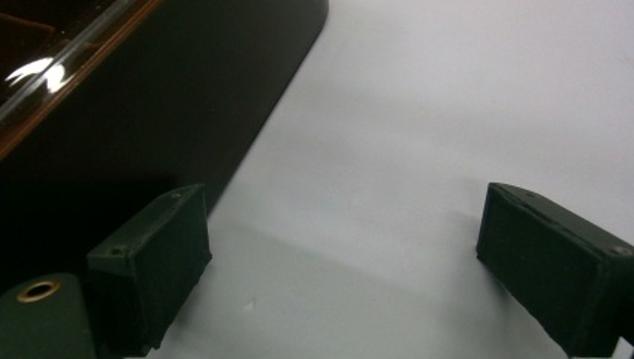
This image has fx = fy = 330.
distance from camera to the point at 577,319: 67 millimetres
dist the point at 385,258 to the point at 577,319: 68 millimetres
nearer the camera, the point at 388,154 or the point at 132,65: The point at 132,65
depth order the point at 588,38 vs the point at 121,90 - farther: The point at 588,38
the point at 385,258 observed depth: 129 millimetres
